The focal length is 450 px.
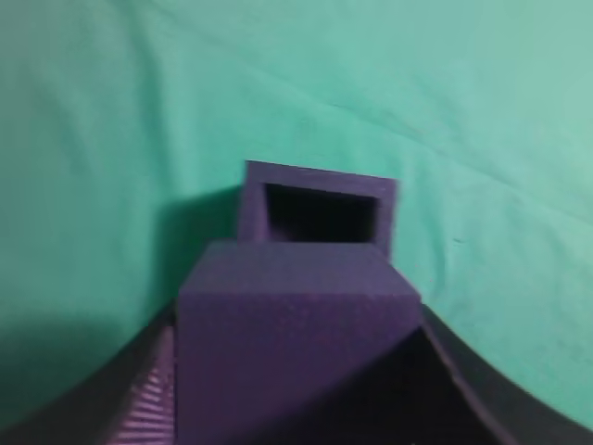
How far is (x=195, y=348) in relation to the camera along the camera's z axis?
95mm

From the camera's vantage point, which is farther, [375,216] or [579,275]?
[579,275]

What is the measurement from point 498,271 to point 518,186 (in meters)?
0.060

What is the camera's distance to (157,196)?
0.323m

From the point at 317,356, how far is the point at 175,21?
0.996ft

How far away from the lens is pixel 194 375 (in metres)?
0.095

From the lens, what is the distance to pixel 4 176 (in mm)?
329

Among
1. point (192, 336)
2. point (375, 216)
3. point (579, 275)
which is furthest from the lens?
point (579, 275)

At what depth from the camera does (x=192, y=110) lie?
32.7 cm

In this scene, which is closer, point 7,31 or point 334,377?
point 334,377

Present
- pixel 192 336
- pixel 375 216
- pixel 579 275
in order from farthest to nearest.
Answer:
pixel 579 275, pixel 375 216, pixel 192 336

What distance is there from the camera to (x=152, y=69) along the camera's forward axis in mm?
331

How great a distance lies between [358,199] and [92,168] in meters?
0.197

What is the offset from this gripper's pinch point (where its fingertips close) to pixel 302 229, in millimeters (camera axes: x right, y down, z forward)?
(4, -10, 181)

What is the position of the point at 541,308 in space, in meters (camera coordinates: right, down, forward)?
(0.163, 0.069, 0.308)

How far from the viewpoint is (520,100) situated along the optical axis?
31.8cm

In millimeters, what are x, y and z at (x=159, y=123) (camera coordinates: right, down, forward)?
(-100, -59, 327)

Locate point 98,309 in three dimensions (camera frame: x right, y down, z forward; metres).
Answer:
(-0.139, 0.072, 0.319)

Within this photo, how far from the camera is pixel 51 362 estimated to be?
12.49 inches

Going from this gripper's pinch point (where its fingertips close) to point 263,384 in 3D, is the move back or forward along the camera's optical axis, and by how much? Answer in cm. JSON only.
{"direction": "back", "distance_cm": 2.3}

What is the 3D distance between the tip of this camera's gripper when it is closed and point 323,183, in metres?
0.123

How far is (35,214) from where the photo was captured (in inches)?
12.81

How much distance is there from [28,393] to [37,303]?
0.202 feet

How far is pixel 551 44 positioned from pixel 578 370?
8.77 inches

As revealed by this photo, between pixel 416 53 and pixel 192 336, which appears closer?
pixel 192 336

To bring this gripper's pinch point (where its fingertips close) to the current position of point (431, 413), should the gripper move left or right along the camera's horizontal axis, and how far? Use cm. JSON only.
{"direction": "right", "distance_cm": 2.5}
